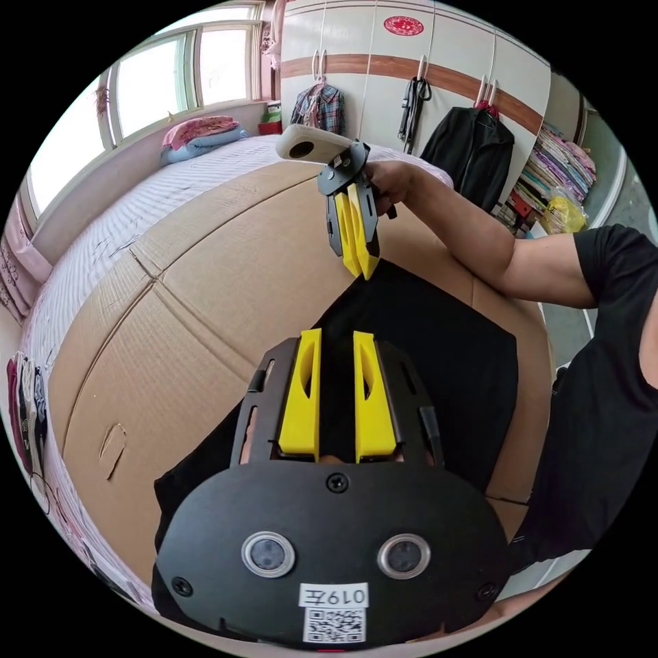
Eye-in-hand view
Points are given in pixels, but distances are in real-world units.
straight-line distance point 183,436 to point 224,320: 0.18 m
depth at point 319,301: 0.30 m
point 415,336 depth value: 0.25 m
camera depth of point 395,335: 0.24 m
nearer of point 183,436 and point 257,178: Point 183,436
